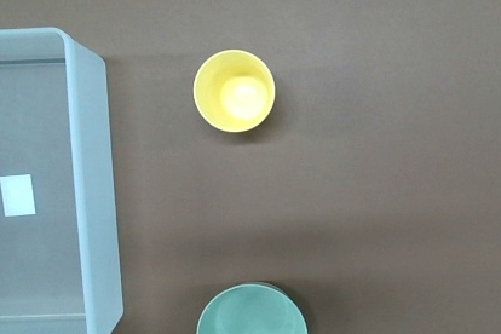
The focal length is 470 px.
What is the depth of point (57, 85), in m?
0.52
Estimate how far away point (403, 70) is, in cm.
51.6
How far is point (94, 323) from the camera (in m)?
0.44
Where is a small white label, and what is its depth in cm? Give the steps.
Pixel: (18, 195)
Edge pixels: (15, 176), (20, 215)
Apparent size = √((20 − 15)² + (215 − 176)²) = 39 px
Physical size ≈ 4.5 cm
Distance = focal length × physical size / apparent size = 470 × 4.5 / 39 = 54.2 cm
